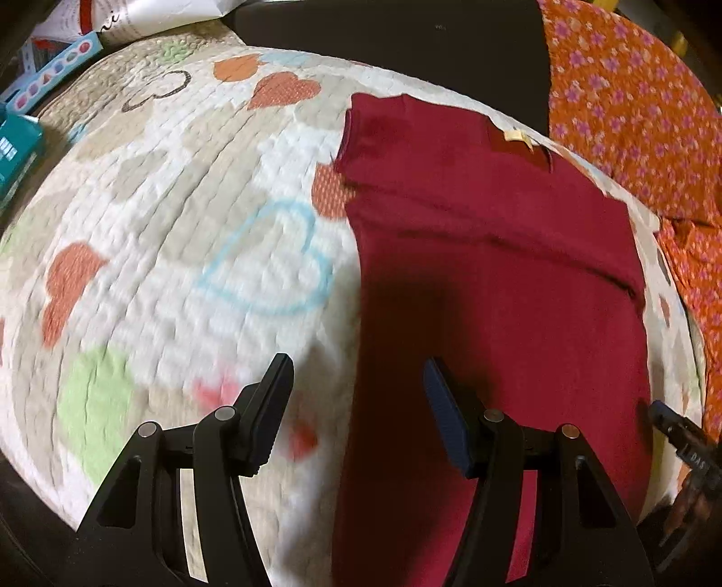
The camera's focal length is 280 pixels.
Find the distance between the spot at pixel (359, 354) and the camera. Answer: The spot at pixel (359, 354) sits 0.158 m from the camera.
Check: the dark red garment @ (491, 280) nearer than 0.1 m to camera? Answer: no
So how far away from us is the spot at pixel (373, 213) in this picture? Answer: The z-distance from the camera to the spot at pixel (373, 213) is 0.193 m.
The spot at pixel (317, 206) — depth? Answer: The spot at pixel (317, 206) lies at roughly 0.210 m from the camera.
Please report the distance between the lens and the spot at pixel (274, 115). Answer: The photo places the spot at pixel (274, 115) at a depth of 0.244 m.
